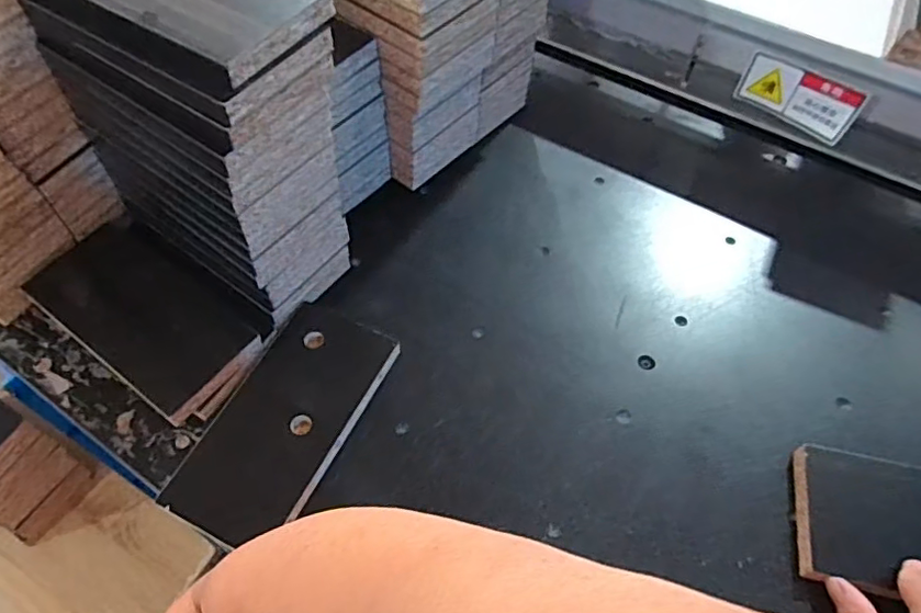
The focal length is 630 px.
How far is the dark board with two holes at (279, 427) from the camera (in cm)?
46.3
